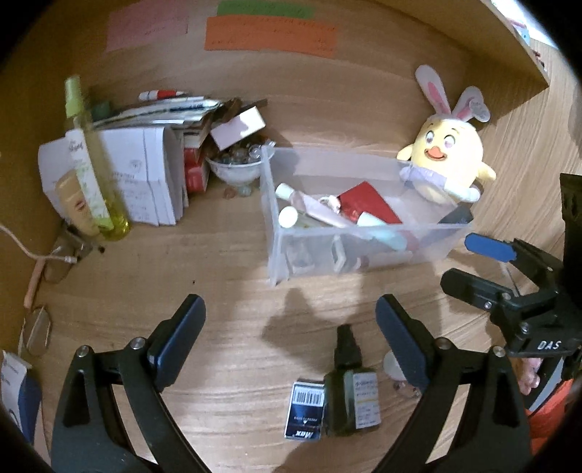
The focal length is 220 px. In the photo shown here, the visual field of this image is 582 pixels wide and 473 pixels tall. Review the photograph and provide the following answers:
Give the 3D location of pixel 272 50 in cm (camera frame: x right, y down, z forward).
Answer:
(-2.8, -28.8, 26.0)

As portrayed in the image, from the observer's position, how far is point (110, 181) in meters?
0.20

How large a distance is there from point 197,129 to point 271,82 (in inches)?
6.09

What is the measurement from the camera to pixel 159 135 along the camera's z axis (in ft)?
0.59

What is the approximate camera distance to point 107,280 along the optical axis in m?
0.19

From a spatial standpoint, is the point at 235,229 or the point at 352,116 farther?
the point at 352,116

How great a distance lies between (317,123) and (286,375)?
383 mm

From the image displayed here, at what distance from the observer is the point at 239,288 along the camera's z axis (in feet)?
0.71

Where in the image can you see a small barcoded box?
[305,407]

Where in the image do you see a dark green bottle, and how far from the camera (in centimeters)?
(350, 397), 11.8 centimeters

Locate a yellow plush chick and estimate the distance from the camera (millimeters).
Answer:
(448, 164), 304 millimeters

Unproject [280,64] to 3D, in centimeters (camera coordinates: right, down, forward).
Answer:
(-1.6, -27.1, 28.0)

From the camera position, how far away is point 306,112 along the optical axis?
34.8 cm

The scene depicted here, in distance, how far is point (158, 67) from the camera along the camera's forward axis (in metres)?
0.23

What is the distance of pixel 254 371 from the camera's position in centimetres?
16.0

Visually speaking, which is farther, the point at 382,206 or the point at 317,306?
the point at 382,206

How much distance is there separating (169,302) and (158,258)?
6.4 centimetres

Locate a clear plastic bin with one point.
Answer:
(276, 255)

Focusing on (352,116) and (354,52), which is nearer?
(354,52)

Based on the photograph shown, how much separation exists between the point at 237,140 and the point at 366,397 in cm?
32.4

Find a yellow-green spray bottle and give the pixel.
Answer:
(91, 164)

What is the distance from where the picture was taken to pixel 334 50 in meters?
0.27
